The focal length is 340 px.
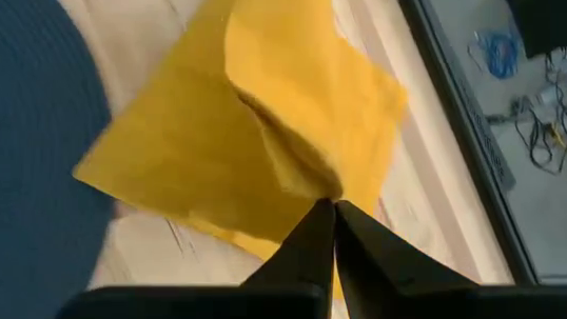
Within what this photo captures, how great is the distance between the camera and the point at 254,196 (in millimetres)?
265

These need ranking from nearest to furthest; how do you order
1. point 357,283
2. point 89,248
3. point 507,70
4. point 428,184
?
point 357,283, point 89,248, point 428,184, point 507,70

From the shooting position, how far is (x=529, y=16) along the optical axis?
1.98 m

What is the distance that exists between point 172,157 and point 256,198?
6.9cm

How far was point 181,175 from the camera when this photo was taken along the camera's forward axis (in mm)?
249

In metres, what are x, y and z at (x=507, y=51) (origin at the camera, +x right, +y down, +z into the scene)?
(1.339, -0.649, 1.936)

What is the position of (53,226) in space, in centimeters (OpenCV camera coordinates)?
(-14.0, 4.1, 21.3)

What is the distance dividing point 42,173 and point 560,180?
253.8cm

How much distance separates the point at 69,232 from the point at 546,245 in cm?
229.0

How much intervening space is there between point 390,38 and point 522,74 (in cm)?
211.8

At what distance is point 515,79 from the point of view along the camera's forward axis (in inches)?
76.03

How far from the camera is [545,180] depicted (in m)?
1.90

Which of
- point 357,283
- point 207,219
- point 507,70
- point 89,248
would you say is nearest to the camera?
point 357,283

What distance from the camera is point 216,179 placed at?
259mm

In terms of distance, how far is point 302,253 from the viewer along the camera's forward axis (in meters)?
0.07

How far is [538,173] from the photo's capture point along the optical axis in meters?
1.88

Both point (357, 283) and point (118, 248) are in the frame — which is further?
point (118, 248)

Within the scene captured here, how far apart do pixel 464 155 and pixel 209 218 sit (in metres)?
0.30

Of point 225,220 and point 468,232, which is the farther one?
point 468,232

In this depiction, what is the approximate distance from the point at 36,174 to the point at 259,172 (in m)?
0.14

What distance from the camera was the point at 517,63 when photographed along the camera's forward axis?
1.96 meters

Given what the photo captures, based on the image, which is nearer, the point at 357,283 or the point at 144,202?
the point at 357,283

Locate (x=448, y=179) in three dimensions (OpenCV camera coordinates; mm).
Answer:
(185, 22, 370)
